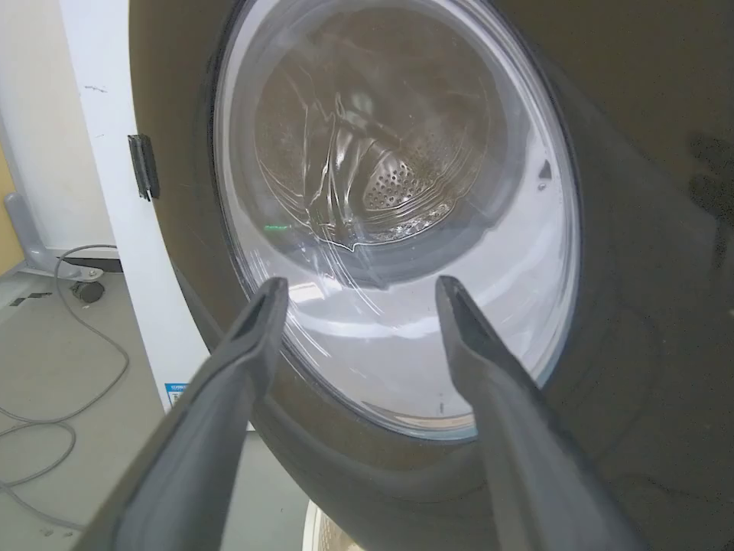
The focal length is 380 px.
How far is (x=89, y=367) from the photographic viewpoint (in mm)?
750

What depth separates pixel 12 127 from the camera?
81.6 centimetres

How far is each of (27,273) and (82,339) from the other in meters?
0.322

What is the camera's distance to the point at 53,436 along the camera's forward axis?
61.6 cm

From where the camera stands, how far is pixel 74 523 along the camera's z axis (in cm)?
50.7

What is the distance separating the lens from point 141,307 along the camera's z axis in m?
0.480

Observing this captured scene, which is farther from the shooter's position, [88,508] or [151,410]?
[151,410]

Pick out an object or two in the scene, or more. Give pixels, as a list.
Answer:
- glass window [388,191]

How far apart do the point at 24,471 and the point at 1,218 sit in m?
0.609

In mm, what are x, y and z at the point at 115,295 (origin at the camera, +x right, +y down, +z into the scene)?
(-654, 51, 962)

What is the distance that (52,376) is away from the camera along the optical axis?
0.725m

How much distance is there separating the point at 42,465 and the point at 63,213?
64.8 cm

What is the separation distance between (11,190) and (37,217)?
9.8 centimetres

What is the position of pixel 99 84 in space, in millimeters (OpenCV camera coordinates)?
(-253, -181, 339)

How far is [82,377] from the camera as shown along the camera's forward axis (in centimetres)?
72.9

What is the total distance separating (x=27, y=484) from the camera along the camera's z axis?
1.794 feet

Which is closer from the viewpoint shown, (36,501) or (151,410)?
(36,501)

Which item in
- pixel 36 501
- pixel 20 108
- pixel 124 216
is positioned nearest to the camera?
pixel 124 216
